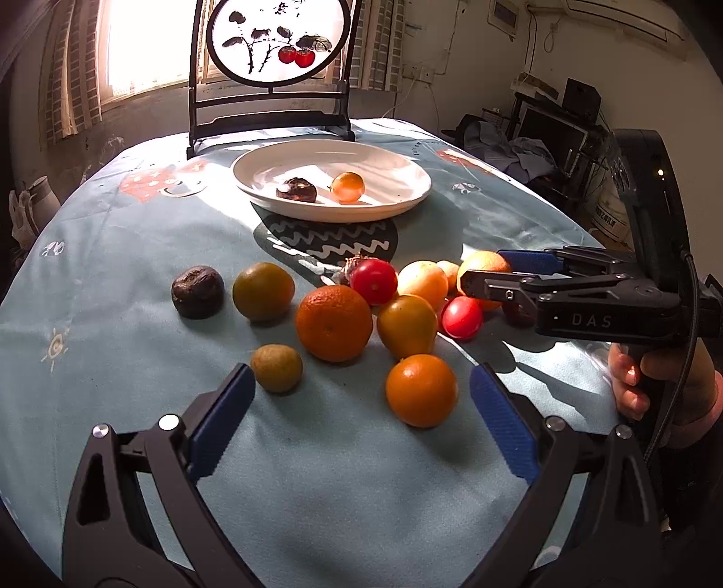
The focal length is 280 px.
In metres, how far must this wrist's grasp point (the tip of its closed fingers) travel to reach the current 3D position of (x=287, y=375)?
0.041

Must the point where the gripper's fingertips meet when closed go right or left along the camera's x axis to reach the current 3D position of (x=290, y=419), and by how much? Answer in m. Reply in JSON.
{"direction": "left", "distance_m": 0.038}

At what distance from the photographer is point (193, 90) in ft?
1.217

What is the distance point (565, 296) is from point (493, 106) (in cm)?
174.5

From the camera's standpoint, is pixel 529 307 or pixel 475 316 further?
pixel 475 316

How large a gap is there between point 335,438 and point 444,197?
0.350 m

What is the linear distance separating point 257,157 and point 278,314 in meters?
0.286

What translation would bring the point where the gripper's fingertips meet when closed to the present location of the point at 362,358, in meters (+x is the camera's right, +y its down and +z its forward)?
(0.001, 0.010, 0.039)

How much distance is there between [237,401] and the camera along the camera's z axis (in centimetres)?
9.2

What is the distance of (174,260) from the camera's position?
0.686 ft

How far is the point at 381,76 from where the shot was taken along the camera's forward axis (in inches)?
36.19

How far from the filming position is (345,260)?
0.243m

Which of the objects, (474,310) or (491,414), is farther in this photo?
(474,310)

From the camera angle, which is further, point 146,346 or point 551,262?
point 551,262

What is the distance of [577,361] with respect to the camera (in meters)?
0.168

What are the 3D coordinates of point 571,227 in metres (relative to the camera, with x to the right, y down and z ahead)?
(0.390, -0.111, 0.399)

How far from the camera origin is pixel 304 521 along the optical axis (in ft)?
0.300

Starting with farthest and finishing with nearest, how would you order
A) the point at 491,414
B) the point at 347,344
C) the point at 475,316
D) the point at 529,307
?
the point at 475,316, the point at 347,344, the point at 529,307, the point at 491,414

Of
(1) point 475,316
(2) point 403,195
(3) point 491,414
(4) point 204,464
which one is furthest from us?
(2) point 403,195

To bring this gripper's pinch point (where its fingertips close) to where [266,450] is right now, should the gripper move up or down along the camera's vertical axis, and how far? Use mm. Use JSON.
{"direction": "down", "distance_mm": 48}

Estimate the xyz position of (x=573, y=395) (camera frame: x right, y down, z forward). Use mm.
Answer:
(154, 79, 148)

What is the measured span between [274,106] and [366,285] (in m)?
1.163

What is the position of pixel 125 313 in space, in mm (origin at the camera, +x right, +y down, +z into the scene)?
(-186, 21, 160)

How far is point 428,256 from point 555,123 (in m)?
1.553

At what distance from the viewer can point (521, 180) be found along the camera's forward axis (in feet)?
3.111

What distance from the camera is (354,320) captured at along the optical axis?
0.152m

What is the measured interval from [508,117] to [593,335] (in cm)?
172.6
